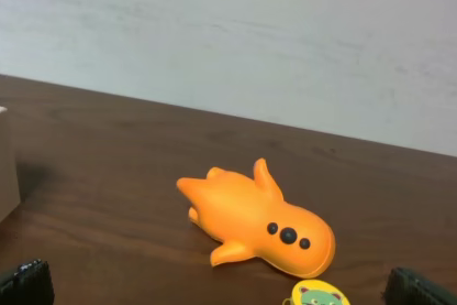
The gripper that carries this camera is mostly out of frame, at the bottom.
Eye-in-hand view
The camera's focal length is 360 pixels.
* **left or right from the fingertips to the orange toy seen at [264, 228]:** right
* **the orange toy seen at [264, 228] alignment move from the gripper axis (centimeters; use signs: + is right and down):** [4.0, 10.7]
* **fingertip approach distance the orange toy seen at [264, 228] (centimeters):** 18.0
